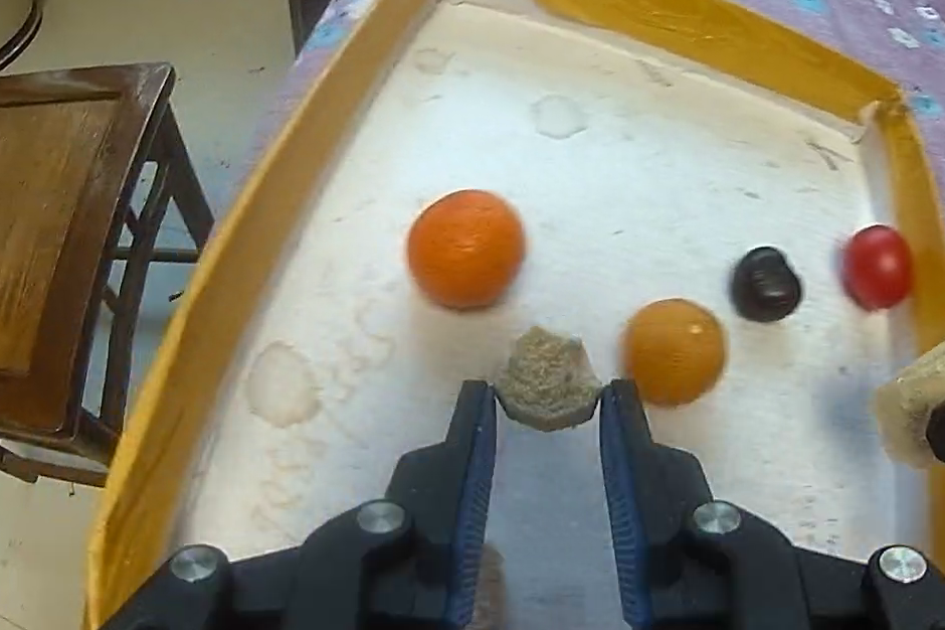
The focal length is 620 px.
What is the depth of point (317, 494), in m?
0.148
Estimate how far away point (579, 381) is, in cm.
12.0
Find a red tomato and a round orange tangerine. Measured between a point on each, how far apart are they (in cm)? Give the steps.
Red tomato: at (875, 256), depth ≈ 21.4 cm
Round orange tangerine: at (674, 346), depth ≈ 17.0 cm
Offset across the image ≈ 9.4 cm
Depth offset = 21.4 − 17.0 = 4.4 cm
Total distance = √(offset across the image² + depth offset²) = √(9.4² + 4.4²) = 10.4 cm
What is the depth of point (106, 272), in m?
0.464
